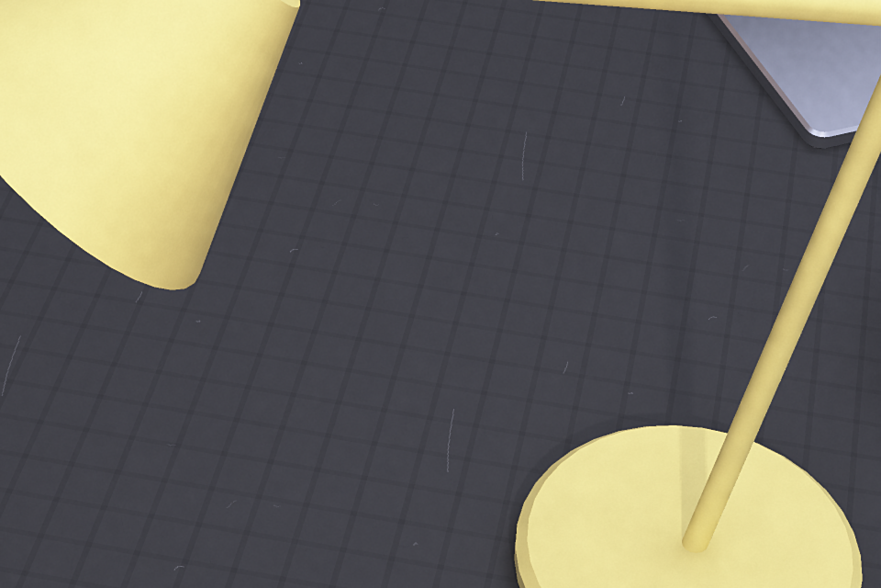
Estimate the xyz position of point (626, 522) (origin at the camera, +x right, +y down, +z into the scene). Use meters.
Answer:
(0.085, 0.105, 1.024)

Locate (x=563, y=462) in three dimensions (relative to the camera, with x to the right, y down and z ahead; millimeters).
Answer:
(58, 79, 1049)

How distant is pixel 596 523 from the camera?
102.3 centimetres

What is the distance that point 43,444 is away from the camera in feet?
3.50

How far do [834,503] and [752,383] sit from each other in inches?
4.62

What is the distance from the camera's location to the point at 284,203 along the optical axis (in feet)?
3.95

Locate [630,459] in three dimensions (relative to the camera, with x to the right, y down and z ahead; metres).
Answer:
(0.090, 0.078, 1.053)

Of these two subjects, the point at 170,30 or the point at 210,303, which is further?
the point at 210,303

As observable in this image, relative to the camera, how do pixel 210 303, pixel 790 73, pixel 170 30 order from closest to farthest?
pixel 170 30 → pixel 210 303 → pixel 790 73

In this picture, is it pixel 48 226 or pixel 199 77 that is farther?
pixel 48 226

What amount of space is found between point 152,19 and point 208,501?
1.314ft

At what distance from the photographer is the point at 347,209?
3.945 feet

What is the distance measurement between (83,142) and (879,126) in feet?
1.09

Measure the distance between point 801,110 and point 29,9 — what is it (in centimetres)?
65.6

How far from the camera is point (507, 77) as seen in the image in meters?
1.29

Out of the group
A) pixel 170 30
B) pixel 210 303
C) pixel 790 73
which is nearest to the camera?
pixel 170 30

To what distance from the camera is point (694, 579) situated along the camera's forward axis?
3.284ft

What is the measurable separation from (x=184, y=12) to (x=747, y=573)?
43.7 cm

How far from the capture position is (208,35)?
0.69 m

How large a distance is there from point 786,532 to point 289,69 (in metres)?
0.43

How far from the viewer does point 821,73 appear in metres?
1.29

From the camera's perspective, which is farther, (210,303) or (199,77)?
(210,303)

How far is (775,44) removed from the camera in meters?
1.31
